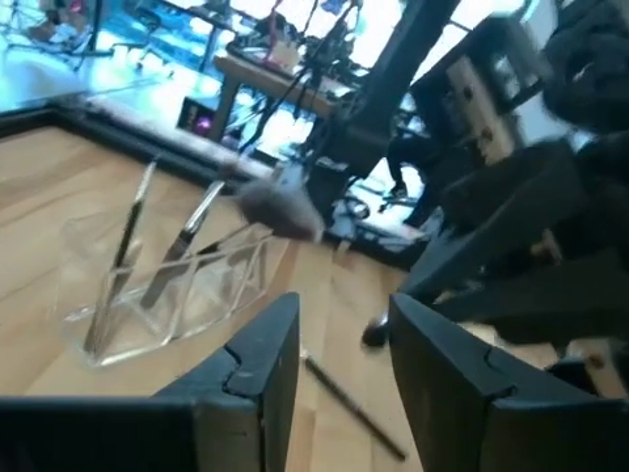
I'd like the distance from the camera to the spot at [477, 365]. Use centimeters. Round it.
roughly 7cm
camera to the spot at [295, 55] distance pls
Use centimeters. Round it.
roughly 193cm
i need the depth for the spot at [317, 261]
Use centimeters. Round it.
roughly 52cm
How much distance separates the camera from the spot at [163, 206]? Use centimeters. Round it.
roughly 48cm
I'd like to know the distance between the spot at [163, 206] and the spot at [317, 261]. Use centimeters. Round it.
roughly 19cm
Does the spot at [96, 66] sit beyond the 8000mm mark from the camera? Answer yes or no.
no
